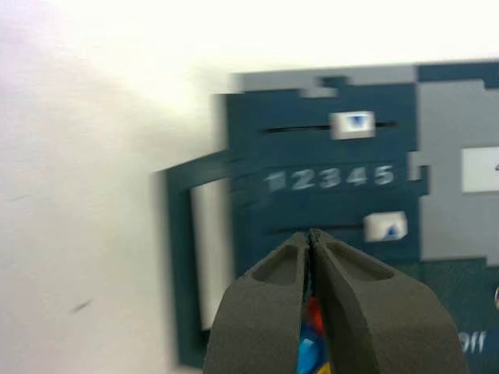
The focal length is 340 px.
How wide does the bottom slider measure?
about 0.017 m
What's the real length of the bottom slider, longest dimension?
about 0.026 m
